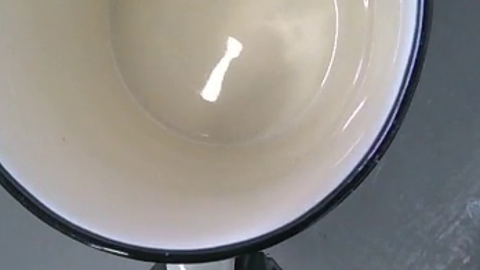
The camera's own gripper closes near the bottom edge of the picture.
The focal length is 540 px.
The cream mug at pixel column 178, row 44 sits 138 mm from the camera.
